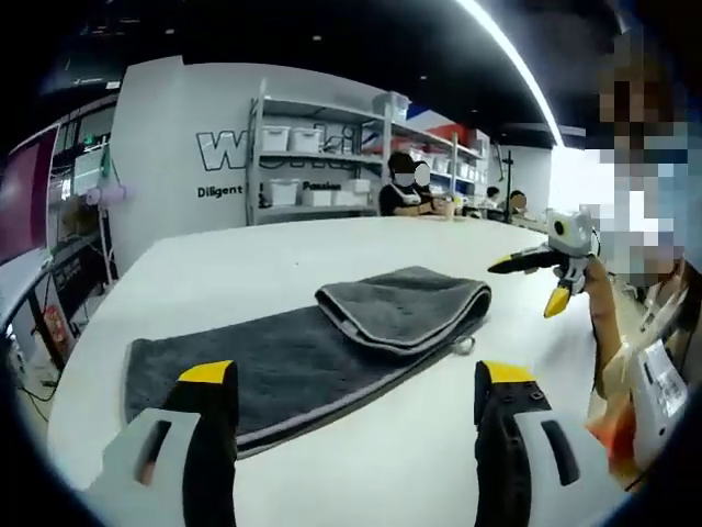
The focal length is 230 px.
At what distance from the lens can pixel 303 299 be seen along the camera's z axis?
377 millimetres

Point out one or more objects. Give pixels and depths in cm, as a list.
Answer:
- towel (319, 342): 24.5 cm

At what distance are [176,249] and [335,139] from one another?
2730 mm

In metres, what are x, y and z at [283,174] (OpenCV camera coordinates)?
(-0.853, -1.074, 2.564)

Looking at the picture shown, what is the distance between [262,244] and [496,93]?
4.158m

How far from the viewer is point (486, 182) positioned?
453.4 centimetres

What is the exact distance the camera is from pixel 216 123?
190.5cm

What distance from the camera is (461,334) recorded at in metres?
0.281

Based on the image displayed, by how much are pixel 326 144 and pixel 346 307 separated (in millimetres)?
2978

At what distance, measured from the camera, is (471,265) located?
582 mm

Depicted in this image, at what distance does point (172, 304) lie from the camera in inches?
12.23

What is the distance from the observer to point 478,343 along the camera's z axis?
0.268 m

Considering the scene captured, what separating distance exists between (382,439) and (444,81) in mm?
3924

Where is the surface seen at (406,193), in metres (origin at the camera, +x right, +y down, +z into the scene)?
(0.411, -0.553, 1.763)

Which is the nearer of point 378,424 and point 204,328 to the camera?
point 378,424

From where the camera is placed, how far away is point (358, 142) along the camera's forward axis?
2962 mm

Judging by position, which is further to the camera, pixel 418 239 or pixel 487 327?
pixel 418 239

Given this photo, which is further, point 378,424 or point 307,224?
point 307,224
